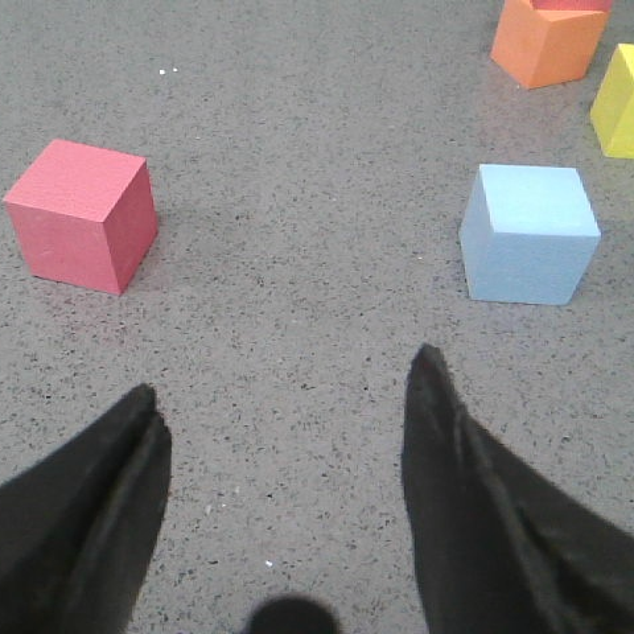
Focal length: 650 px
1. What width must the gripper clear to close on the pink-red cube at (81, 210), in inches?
The true width of the pink-red cube at (81, 210) is 3.7 in.
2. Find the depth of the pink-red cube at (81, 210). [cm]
The z-distance from the camera to the pink-red cube at (81, 210) is 35.5 cm.
